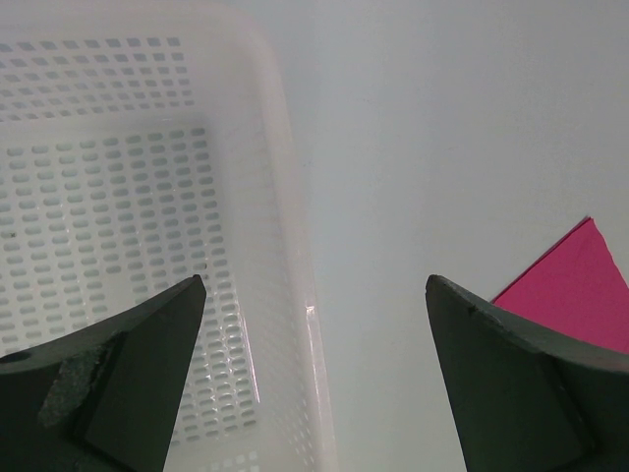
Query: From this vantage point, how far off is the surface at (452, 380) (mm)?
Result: 122 millimetres
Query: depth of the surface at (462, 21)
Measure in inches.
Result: 13 inches
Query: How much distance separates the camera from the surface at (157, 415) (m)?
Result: 0.11 metres
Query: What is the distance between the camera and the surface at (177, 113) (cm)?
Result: 28 centimetres
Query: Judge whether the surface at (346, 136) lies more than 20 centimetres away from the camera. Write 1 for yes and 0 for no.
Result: 1
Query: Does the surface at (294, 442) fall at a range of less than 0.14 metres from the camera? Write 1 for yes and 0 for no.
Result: 0
